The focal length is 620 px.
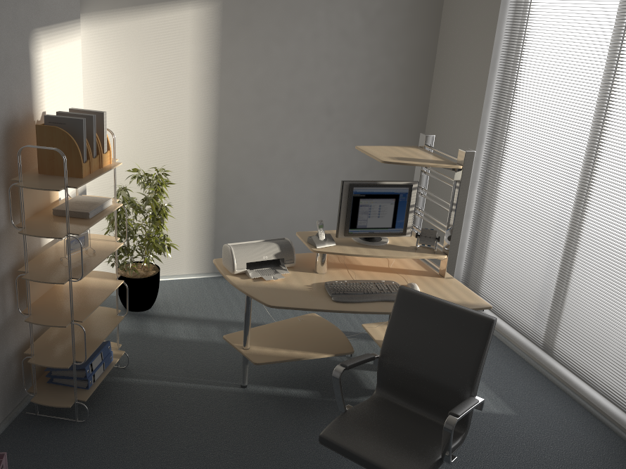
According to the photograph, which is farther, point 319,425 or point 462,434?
point 319,425

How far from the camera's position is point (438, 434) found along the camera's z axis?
2.89m

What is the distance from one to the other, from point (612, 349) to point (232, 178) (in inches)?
122

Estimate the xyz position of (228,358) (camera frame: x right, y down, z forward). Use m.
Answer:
(-0.58, 0.85, 4.28)

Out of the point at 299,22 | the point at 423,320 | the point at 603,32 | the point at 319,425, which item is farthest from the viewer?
the point at 299,22

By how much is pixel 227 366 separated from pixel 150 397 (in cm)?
58

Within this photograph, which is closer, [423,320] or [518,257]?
[423,320]

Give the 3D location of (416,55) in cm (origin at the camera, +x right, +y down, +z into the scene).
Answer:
(91, -157, 547)

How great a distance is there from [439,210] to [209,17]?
257cm

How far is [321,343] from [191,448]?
3.45 feet

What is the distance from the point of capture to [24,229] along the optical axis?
3.14m

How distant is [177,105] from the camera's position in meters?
4.90

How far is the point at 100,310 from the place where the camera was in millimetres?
3957

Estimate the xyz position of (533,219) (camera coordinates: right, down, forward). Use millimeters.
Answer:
(1602, -113, 4574)

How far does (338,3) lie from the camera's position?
5.07 m

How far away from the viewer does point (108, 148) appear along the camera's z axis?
349cm

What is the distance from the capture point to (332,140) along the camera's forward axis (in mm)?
5474

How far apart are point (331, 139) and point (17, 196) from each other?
2.86m

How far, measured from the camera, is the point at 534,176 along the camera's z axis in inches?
179

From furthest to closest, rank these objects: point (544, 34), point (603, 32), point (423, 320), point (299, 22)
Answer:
point (299, 22), point (544, 34), point (603, 32), point (423, 320)

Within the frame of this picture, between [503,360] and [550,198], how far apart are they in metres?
1.21

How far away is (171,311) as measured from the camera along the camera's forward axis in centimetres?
483
